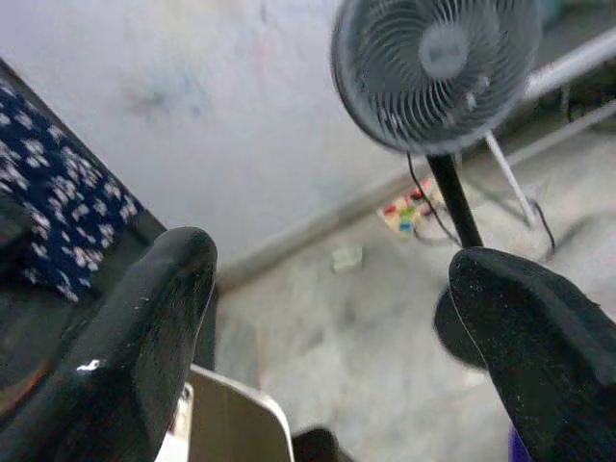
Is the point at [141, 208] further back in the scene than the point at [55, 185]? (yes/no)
yes
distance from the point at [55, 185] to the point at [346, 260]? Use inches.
33.2 inches
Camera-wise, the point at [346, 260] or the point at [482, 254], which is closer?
the point at [482, 254]
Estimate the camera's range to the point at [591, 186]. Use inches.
40.8 inches
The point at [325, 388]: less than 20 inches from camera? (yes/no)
no
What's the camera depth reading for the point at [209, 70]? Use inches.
44.8 inches
